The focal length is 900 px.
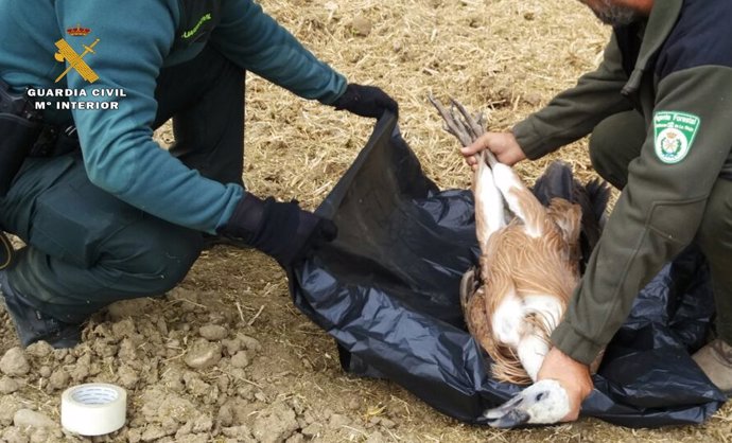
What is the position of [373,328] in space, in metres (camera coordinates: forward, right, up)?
(2.51, 0.02, -0.30)

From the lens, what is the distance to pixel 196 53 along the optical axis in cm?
259

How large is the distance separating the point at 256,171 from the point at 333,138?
0.41m

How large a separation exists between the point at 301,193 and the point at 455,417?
1479 mm

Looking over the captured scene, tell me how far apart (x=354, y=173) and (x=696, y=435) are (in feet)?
4.18

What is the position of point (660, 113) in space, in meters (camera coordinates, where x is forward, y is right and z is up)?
(2.14, 0.70, 0.26)

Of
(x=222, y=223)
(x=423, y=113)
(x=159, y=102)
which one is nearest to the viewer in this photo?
(x=222, y=223)

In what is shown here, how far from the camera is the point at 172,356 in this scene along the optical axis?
2629mm

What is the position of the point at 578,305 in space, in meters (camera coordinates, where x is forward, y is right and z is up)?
(2.33, 0.55, -0.22)

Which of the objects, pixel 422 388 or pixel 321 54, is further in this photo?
pixel 321 54

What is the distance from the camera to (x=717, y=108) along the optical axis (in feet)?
6.85

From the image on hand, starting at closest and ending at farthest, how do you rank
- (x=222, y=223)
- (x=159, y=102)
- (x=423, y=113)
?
(x=222, y=223), (x=159, y=102), (x=423, y=113)

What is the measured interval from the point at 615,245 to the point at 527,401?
451 mm

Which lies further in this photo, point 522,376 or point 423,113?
point 423,113

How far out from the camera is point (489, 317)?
274 centimetres

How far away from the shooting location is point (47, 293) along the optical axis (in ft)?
8.61

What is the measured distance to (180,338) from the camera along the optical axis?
8.84ft

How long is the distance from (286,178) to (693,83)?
205 centimetres

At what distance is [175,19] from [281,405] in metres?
1.09

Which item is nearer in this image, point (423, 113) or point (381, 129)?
point (381, 129)

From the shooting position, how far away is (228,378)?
102 inches

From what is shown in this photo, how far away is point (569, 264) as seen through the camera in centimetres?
291

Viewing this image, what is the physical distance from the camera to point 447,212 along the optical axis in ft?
10.9
